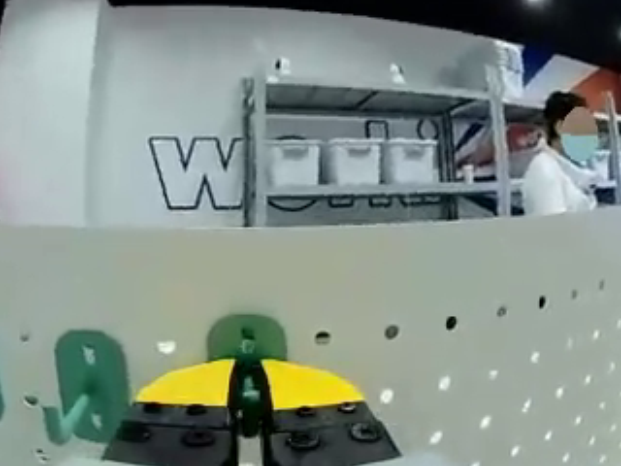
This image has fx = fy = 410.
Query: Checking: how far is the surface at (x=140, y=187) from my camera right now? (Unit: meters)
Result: 2.36 meters.
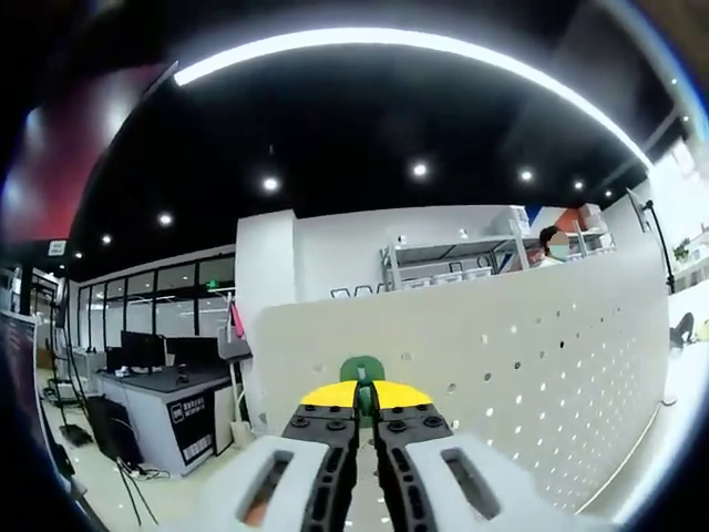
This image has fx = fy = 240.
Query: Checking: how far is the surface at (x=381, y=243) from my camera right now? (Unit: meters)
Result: 2.78 meters.
